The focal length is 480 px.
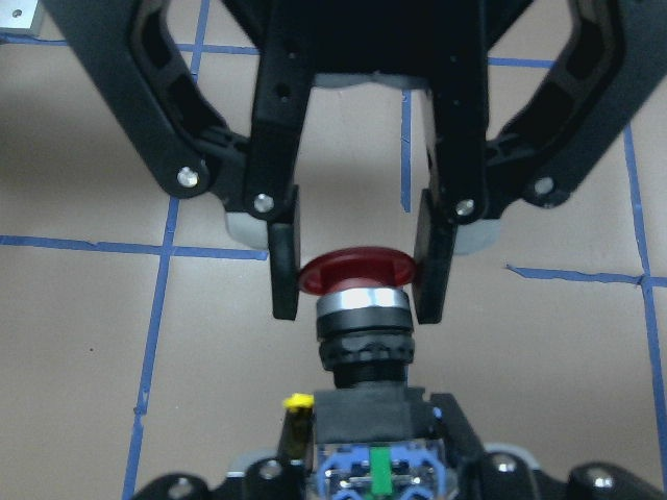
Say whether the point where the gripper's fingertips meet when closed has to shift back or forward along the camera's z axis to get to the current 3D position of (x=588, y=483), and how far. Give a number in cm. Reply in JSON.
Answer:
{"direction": "back", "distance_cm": 5.8}

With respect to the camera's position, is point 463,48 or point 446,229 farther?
point 446,229

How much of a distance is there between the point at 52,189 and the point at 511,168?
510 mm

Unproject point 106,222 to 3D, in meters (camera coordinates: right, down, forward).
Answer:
(-0.232, -0.028, 0.492)

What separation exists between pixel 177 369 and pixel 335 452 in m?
0.355

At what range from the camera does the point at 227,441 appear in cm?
43.3

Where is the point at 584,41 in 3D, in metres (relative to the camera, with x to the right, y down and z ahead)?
(0.057, -0.048, 0.111)

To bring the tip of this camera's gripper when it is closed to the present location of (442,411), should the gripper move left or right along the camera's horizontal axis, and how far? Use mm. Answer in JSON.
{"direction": "right", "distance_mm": 20}

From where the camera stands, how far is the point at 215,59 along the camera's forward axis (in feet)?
1.786

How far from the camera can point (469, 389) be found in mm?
445

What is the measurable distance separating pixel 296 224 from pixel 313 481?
2.79 inches

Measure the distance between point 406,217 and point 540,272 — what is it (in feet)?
0.461

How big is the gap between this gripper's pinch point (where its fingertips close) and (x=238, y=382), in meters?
0.312

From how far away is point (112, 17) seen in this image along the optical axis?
0.100 m

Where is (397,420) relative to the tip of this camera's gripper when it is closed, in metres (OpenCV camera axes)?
(0.005, -0.010, -0.026)

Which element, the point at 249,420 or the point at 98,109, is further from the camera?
the point at 98,109

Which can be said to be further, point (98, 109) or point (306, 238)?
point (98, 109)

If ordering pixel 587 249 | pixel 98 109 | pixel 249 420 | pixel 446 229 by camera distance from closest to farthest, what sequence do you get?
pixel 446 229
pixel 249 420
pixel 587 249
pixel 98 109

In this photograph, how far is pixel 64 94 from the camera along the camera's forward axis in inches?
20.97

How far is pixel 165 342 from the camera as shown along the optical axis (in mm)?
458

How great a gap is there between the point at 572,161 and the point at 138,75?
10.3 cm

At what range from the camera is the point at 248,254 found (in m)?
0.481

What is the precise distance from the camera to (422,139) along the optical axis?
515 mm

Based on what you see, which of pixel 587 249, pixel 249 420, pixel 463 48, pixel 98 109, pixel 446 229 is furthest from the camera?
pixel 98 109

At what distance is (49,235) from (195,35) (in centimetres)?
27.2

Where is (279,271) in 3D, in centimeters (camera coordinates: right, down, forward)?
(-1.7, 0.7, 14.8)

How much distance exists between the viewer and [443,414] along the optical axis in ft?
0.465
